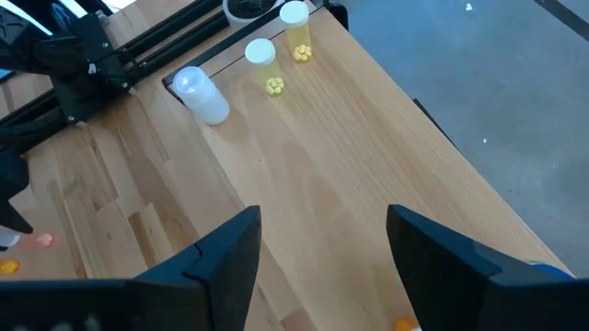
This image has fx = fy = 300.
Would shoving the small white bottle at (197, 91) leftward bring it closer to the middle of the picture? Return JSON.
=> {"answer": "no"}
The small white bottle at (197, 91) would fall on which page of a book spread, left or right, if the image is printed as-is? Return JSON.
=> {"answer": "left"}
